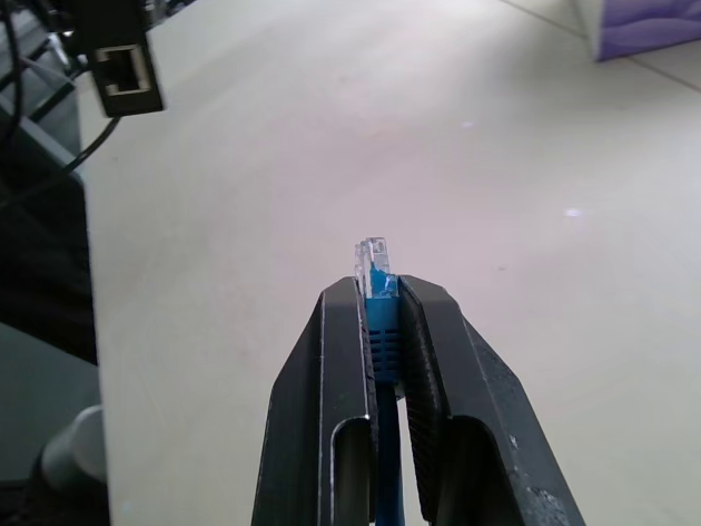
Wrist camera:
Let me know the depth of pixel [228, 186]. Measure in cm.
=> 33.3 cm
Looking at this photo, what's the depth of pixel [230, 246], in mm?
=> 293 mm
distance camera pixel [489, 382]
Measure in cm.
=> 6.5 cm
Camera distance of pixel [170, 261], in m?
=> 0.301 m
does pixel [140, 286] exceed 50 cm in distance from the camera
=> no
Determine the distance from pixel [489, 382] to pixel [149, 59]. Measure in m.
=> 0.156 m
